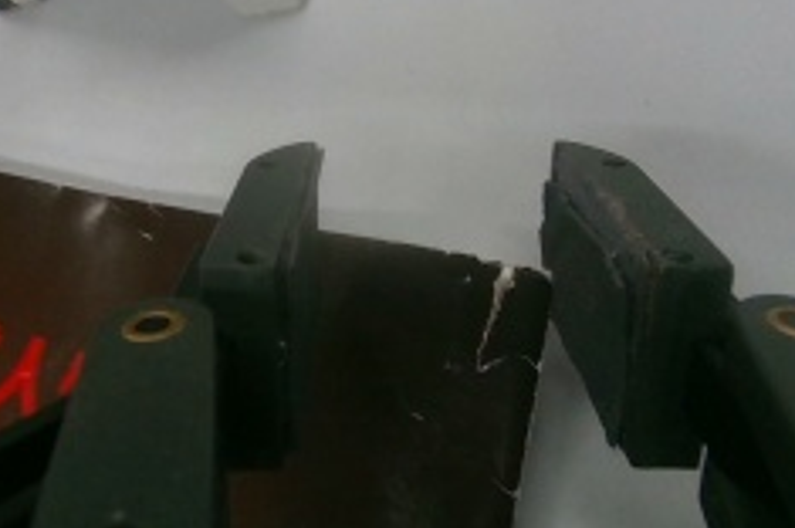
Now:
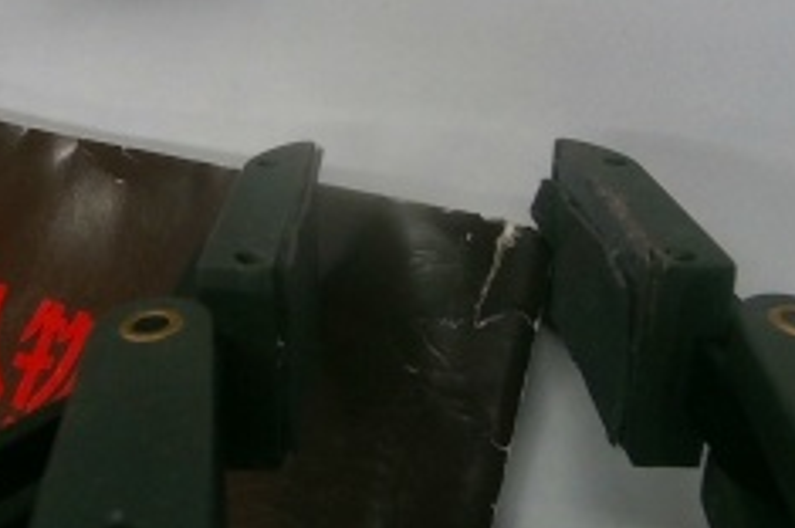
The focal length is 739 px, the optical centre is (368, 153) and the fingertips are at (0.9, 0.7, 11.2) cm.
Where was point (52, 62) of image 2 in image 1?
[84, 122]
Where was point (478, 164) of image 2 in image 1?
[485, 203]
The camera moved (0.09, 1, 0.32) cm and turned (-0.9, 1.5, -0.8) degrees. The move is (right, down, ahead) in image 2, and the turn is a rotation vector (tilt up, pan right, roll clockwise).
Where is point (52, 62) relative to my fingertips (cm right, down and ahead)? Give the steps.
Same point in image 1: (84, 122)
Lens distortion: small
Without the rotation = (84, 122) rotated by (0.9, -1.5, 0.8) degrees = (62, 106)
Disparity in y = 106 - 62 = 44 px
Pixels from centre = 106 - 153 = -47 px
Depth = (focal length · move down - pixels from centre · move ahead) / disparity = (739 · 1 - (-47) · 0.32) / 44 = (739 - (-15.04)) / 44 = 754.04 / 44 = 17.1 cm
Right of the camera = (x - centre x) · depth / focal length = (52 - 368) · 17.1 / 739 = -7.3 cm
Down from the camera = (y - centre y) · depth / focal length = (62 - 153) · 17.1 / 739 = -2.1 cm
Offset = (right, down, depth) - fingertips = (-7.3, -2.1, 17.1) - (0.9, 0.7, 11.2) = (-8.2, -2.8, 5.9) cm
Between the fingers? no
